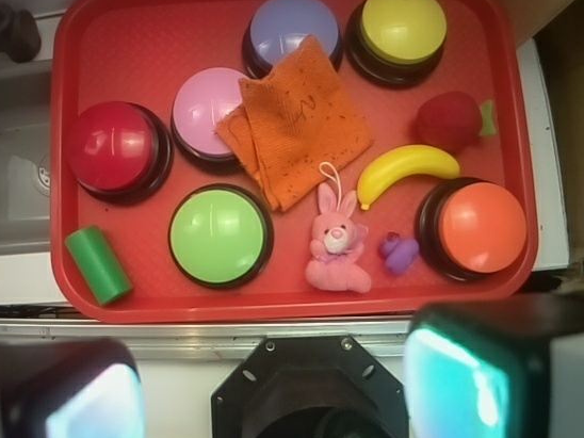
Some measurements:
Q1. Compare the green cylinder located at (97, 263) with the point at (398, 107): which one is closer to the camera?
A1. the green cylinder located at (97, 263)

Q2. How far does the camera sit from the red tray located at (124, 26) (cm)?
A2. 31.4 cm

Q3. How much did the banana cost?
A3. I can't tell.

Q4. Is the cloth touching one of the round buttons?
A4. Yes, the cloth is lying partly over a button.

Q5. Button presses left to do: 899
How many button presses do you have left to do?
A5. I have 899 button presses left to do.

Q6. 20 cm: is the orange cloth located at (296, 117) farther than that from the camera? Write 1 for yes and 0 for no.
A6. 1

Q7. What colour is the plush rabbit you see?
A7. Pink.

